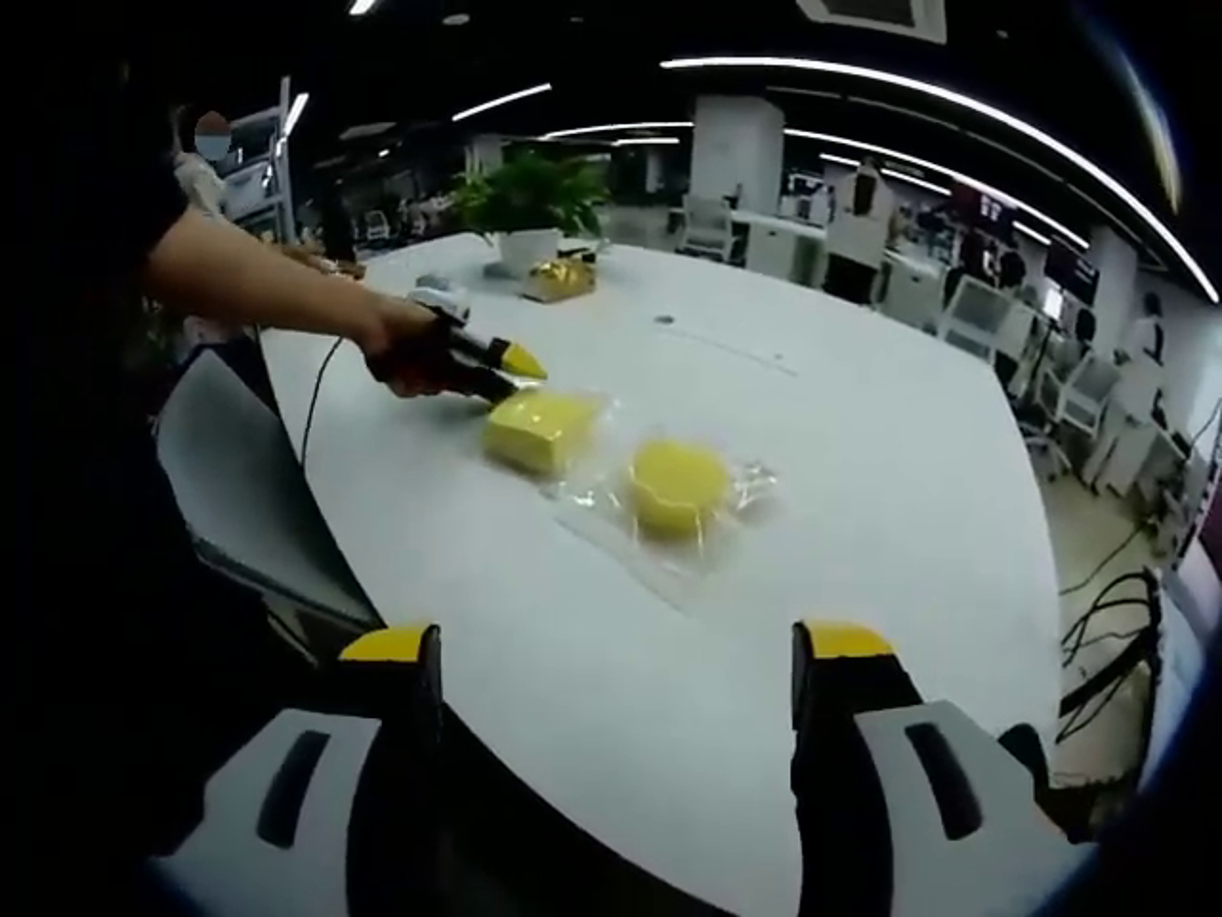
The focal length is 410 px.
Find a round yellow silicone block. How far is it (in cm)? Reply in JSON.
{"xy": [676, 478], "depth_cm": 30.7}
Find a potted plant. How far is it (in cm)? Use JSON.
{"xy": [531, 201], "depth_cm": 75.3}
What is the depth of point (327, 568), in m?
0.27
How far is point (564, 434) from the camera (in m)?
0.35
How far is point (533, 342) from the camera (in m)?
0.60
